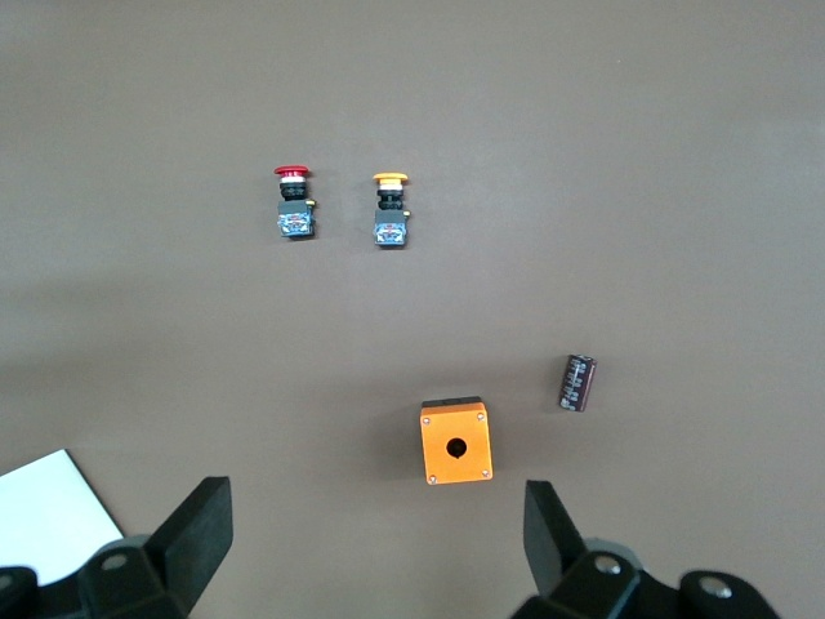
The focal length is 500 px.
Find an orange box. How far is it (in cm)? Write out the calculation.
Pixel: (454, 424)
Endpoints: (423, 443), (489, 437)
Apparent size = sqrt((489 - 423)^2 + (443 - 437)^2) = 66 px
True size: about 7.1 cm
Distance = focal length * true size / apparent size = 500 * 7.1 / 66 = 53.8 cm
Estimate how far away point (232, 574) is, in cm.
63.0
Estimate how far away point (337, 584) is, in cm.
62.6
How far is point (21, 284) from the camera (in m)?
0.606
